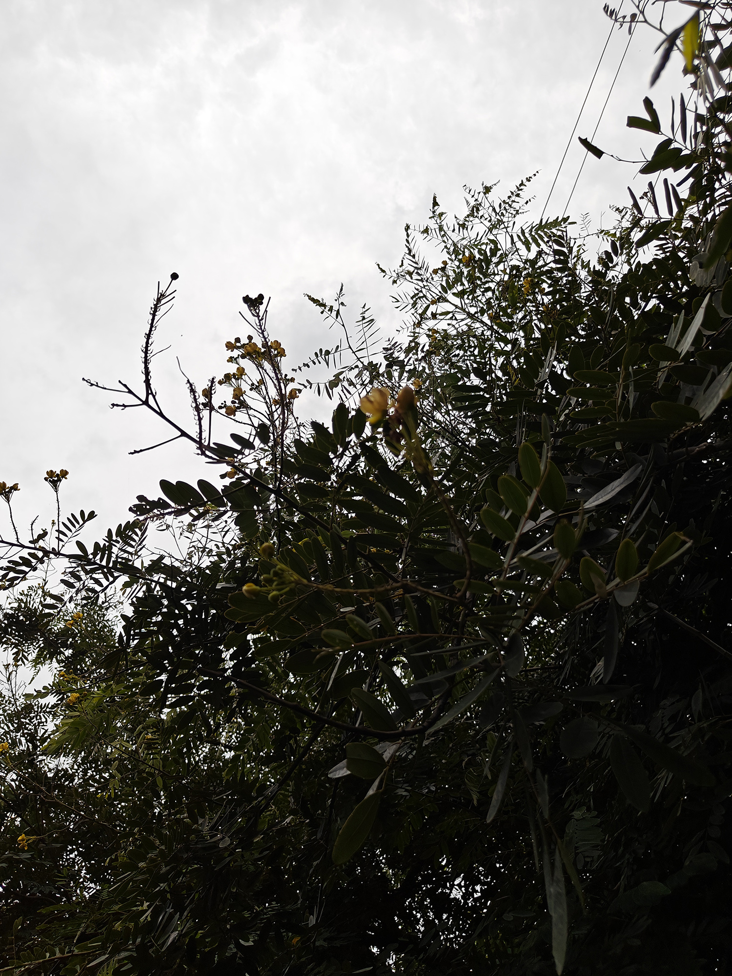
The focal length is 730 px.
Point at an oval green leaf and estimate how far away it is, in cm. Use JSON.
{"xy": [356, 828], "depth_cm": 34.4}
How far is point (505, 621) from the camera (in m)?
0.38
